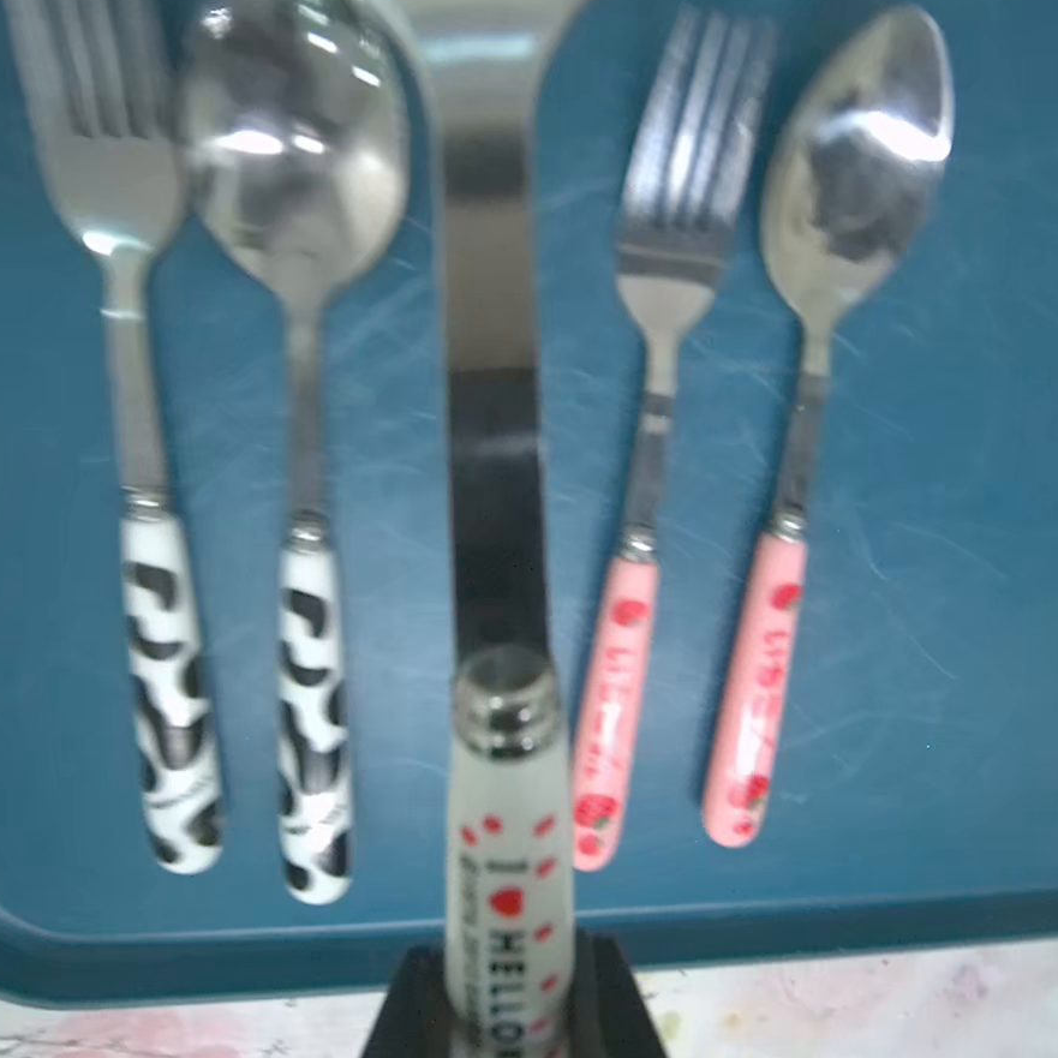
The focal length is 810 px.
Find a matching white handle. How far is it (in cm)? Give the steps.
Position in the image: (310, 746)
Edges: (309, 544), (319, 903)
Size in pixels = sqrt((319 - 309)**2 + (903 - 544)**2) = 359 px
Real size ~ 8.1 cm
Distance = focal length * real size / size in pixels = 810 * 8.1 / 359 = 18.3 cm
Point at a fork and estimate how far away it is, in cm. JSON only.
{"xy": [85, 21], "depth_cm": 13.7}
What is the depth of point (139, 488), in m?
0.161
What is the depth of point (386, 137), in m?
0.142
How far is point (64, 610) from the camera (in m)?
0.176
